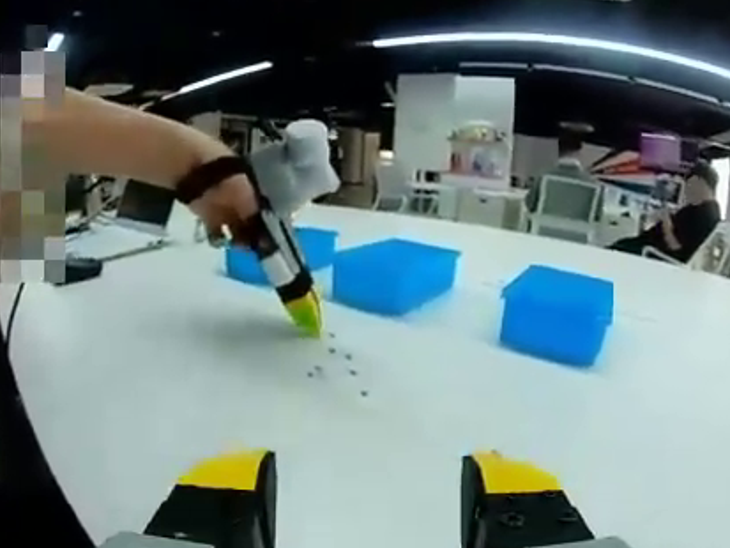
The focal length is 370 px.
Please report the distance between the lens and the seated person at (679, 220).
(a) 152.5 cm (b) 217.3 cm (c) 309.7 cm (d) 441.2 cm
(a)
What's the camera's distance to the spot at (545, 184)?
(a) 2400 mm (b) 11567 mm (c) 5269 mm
(a)
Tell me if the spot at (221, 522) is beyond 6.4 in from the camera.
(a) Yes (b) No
(b)
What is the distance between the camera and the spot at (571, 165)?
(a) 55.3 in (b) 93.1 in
(b)
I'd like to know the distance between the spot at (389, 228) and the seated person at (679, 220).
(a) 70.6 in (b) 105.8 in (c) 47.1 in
(a)
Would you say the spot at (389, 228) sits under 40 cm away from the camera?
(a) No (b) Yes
(a)
